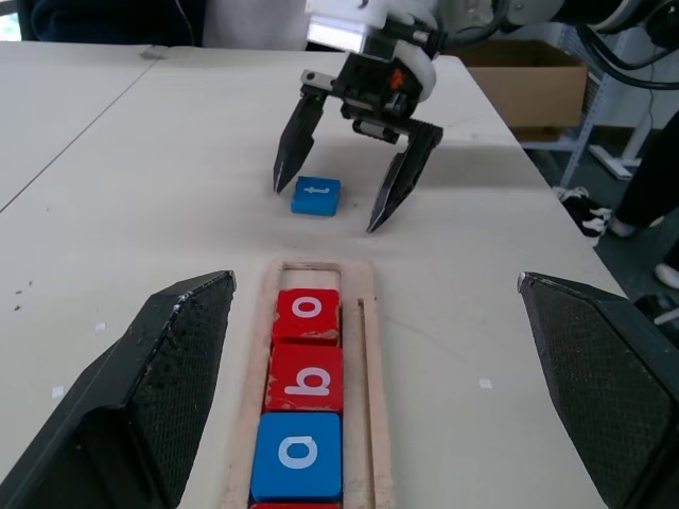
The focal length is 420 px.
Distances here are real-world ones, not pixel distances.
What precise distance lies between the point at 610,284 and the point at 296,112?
8.95 inches

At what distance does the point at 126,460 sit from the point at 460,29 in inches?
10.80

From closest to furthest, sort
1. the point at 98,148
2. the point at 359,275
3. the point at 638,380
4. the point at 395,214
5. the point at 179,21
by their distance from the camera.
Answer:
the point at 638,380
the point at 359,275
the point at 395,214
the point at 98,148
the point at 179,21

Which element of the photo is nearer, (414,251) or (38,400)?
(38,400)

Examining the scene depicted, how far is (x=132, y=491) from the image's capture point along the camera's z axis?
2.45 inches

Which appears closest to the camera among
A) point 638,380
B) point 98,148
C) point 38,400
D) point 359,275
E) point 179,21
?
point 638,380

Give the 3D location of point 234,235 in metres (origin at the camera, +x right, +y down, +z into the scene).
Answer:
(-0.064, -0.014, 0.258)

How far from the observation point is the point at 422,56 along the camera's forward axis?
24.2 centimetres

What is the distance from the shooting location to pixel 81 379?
6.1 cm

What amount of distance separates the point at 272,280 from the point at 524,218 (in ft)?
0.59

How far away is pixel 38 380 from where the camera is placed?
17.6 centimetres

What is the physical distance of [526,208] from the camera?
29.8 centimetres

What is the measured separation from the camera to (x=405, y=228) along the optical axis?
0.899 ft

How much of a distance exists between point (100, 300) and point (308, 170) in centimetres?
17.3

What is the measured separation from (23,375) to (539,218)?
30.7cm

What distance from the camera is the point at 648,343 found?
0.216 feet

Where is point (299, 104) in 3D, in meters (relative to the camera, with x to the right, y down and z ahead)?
(-0.027, -0.107, 0.291)

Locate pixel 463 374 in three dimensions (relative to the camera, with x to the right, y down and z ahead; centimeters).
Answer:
(5.7, 5.4, 19.2)

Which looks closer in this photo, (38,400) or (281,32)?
(38,400)

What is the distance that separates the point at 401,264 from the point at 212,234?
0.12 meters

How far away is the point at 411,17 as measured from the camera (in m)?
0.23

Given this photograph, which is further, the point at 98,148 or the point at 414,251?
the point at 98,148

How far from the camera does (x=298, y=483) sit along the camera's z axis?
0.476 ft
